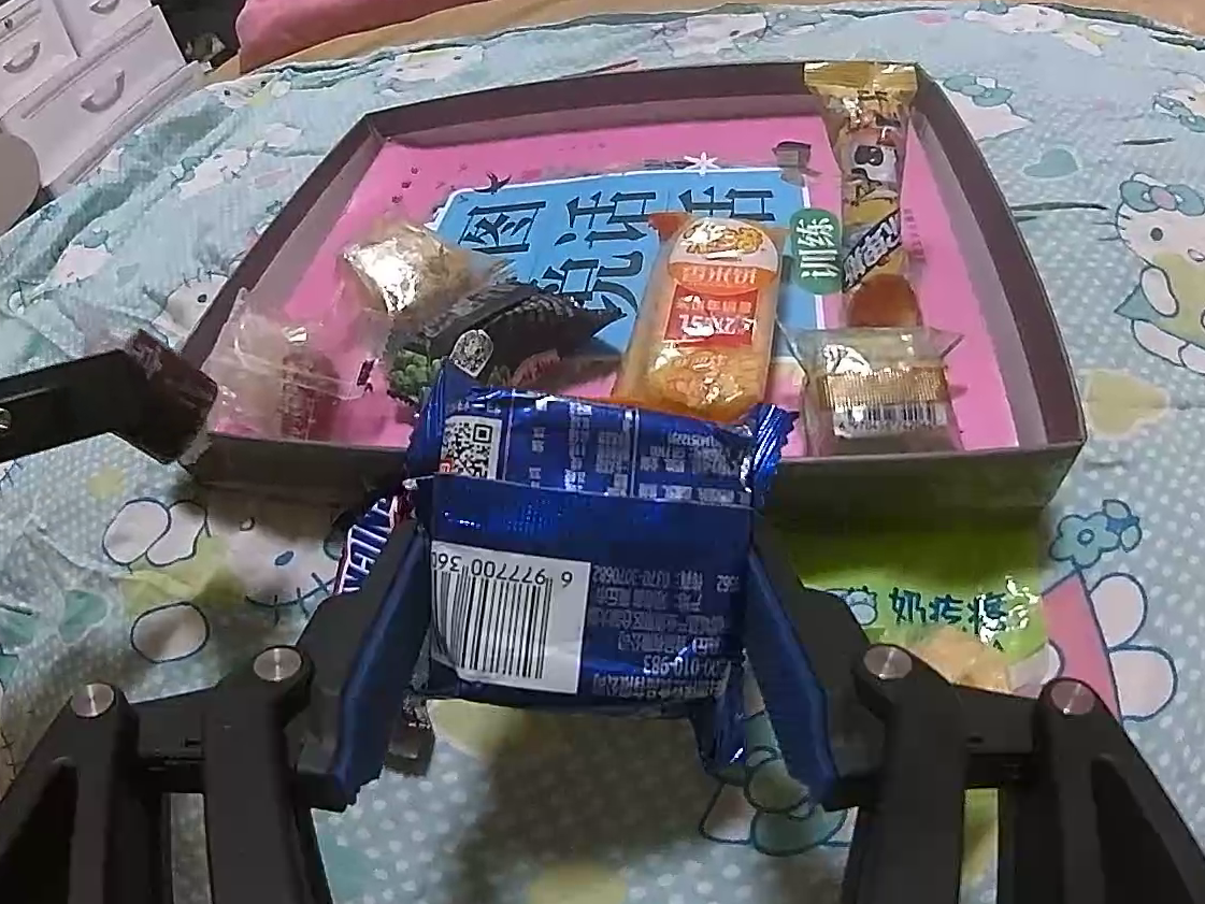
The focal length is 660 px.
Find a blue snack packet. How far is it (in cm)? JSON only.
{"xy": [593, 537], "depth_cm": 10.2}
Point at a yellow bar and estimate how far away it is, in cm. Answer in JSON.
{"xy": [873, 183], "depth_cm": 18.1}
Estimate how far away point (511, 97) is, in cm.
33.4
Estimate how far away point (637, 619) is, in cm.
9.9
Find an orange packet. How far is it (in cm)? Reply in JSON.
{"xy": [706, 312], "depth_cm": 19.1}
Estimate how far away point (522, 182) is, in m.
0.31
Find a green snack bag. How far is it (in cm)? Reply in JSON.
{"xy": [916, 618], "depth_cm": 14.3}
